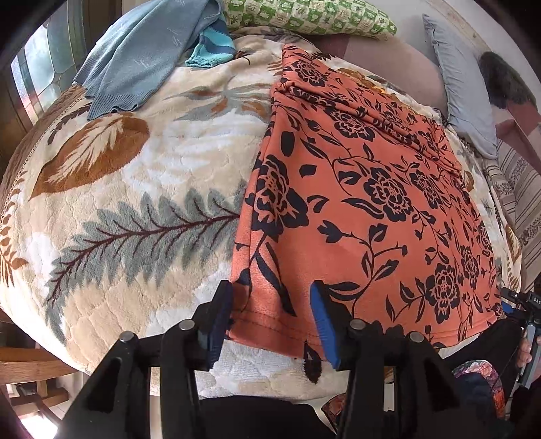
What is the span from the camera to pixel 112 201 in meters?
0.14

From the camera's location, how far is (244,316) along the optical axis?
0.11 m

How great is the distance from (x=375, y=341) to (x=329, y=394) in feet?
0.43

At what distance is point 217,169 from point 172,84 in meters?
0.20

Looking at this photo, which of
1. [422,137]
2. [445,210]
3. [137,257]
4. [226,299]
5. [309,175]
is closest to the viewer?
[226,299]

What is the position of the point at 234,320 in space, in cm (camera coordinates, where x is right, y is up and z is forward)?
(-2.0, -5.0, 10.9)

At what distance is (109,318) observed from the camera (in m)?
0.11

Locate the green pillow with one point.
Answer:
(304, 20)

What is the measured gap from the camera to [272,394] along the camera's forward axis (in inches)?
4.96

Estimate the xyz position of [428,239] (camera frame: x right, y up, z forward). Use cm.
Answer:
(18.8, -0.8, 19.3)

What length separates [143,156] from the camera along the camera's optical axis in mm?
156

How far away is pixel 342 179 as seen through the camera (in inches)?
7.47

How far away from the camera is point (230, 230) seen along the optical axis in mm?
146

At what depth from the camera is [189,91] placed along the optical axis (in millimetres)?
211

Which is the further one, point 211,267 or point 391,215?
point 391,215

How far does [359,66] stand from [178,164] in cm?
64.4

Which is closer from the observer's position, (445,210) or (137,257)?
(137,257)

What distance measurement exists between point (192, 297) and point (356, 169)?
7.74 inches
